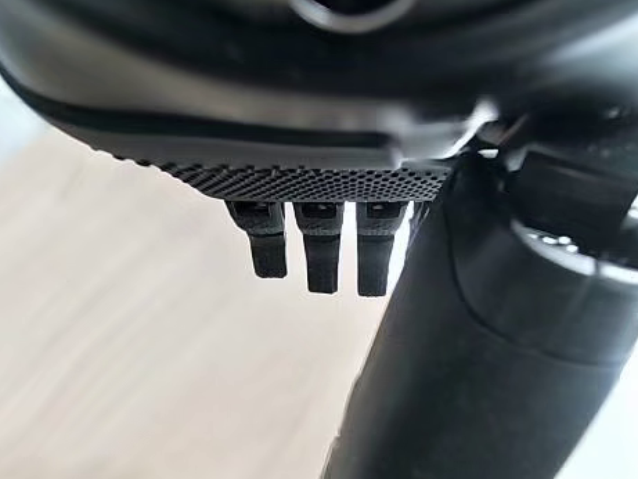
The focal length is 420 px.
- Of the spot at pixel <97, 432> and the spot at pixel <475, 148>, which one is farther from the camera?
= spot at pixel <97, 432>
- The spot at pixel <338, 190> — depth? Use centimeters. Digits only.
= 9.0
- Distance from camera to the spot at pixel <626, 4>: does it exceed 9 cm? Return a boolean.
= False
- I want to know how far the spot at pixel <316, 165> is from the camera. Use centimeters. Digits only.
= 6.9
- Camera-to-spot at pixel <446, 398> range? Use centimeters. Digits only.
= 6.1
- How far off is the spot at pixel <393, 0> from whoever took this picture? Use centimeters. Digits only.
= 4.7
